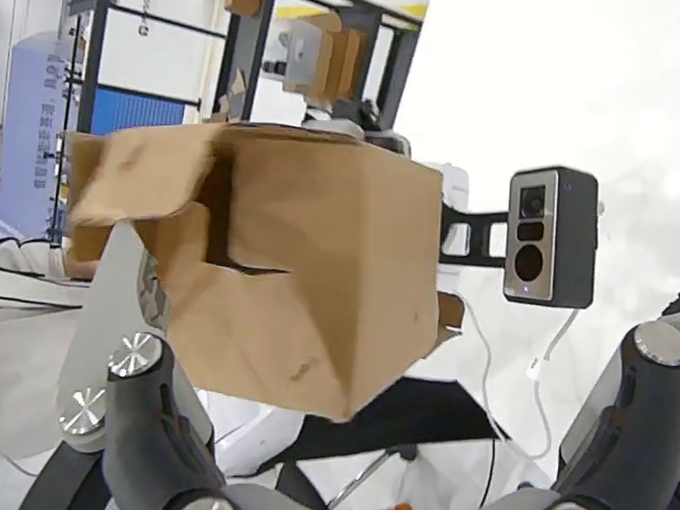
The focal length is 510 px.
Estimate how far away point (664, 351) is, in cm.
8.2
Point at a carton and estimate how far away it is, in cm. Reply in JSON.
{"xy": [292, 271], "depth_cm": 14.8}
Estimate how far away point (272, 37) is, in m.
1.69
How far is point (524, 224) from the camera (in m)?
0.25
